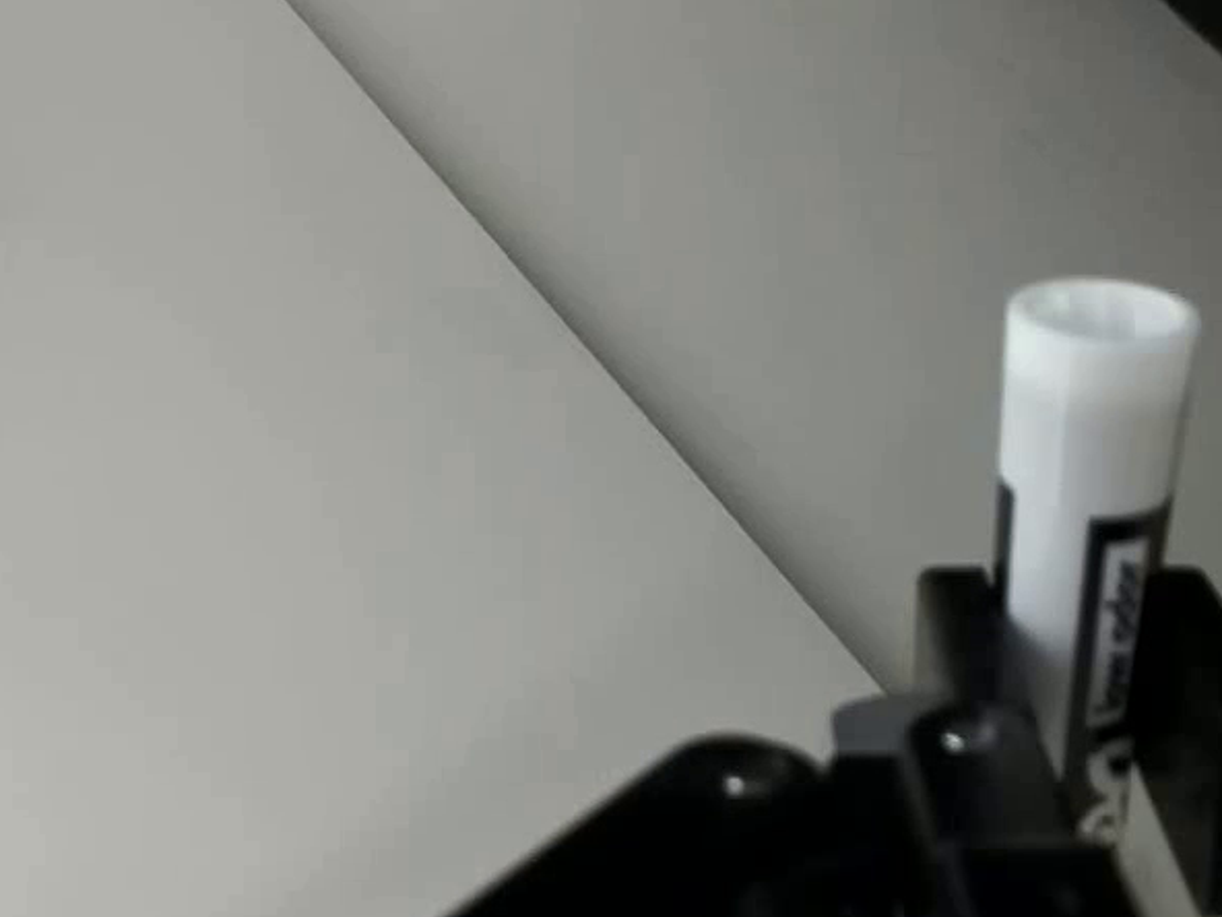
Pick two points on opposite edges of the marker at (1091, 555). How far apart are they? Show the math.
True size ≈ 1.6 cm
Endpoints: (997, 541), (1154, 565)
Apparent size = √((1154 − 997)² + (565 − 541)²) = 159 px
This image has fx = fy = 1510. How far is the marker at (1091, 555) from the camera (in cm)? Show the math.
Distance = focal length × true size ÷ apparent size = 1510 × 1.6 ÷ 159 = 15.2 cm
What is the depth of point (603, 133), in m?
0.61
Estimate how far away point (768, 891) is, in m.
0.11
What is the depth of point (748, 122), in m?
0.69
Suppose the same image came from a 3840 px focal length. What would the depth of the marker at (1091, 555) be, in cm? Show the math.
Distance = focal length × true size ÷ apparent size = 3840 × 1.6 ÷ 159 = 38.6 cm
